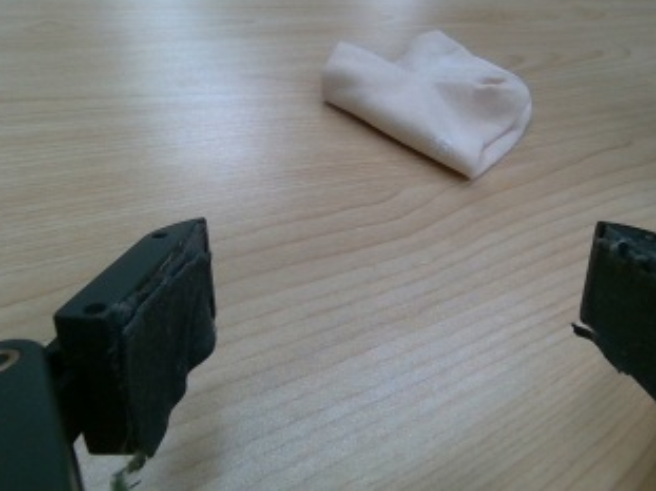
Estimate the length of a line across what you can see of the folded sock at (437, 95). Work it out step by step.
True size ≈ 9.7 cm
Edges: (341, 44), (517, 139)
Apparent size = √((517 − 341)² + (139 − 44)²) = 200 px
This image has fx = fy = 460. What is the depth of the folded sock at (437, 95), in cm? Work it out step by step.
Distance from the camera = focal length × true size / apparent size = 460 × 9.7 / 200 = 22.3 cm
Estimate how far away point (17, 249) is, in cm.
13.4
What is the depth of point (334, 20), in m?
0.284
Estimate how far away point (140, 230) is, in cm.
14.7
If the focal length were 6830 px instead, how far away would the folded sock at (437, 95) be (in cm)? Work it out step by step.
Distance from the camera = focal length × true size / apparent size = 6830 × 9.7 / 200 = 331.3 cm
